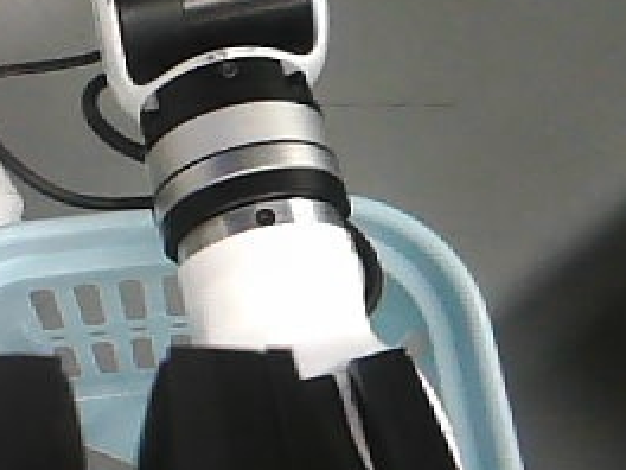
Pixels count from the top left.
Between the basket located at (449, 293) and the point at (143, 110), what's the distance? I need it in centimeters.
Answer: The distance separating the basket located at (449, 293) and the point at (143, 110) is roughly 14.9 centimeters.
Okay, the basket located at (449, 293) versus the point at (143, 110): which one's closer to the camera?
Answer: Of the point at (143, 110) and the basket located at (449, 293), the one nearer the lens is the point at (143, 110).
Could you tell me how far apart the point at (416, 328) and the point at (596, 433) really are? I need it in centimeters.
Answer: The real-world distance between the point at (416, 328) and the point at (596, 433) is approximately 97.7 centimeters.
How far does the point at (556, 221) lie from the point of view of this shot? I need it in centimeters.
Answer: The range from the camera to the point at (556, 221) is 148.9 centimeters.
please estimate depth for the point at (596, 433)
I need it in centimeters.
Answer: The estimated depth of the point at (596, 433) from the camera is 139.2 centimeters.
